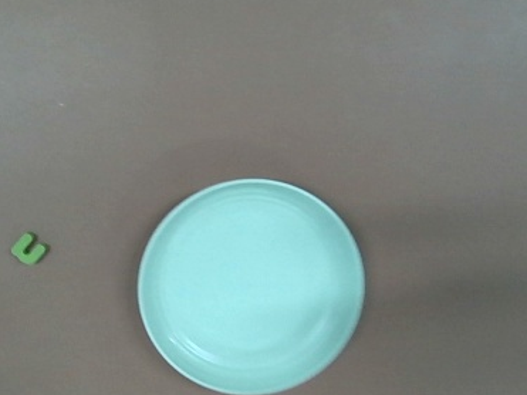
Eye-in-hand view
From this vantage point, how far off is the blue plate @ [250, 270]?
About 19.6 inches
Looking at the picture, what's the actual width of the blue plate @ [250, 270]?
About 7.8 inches
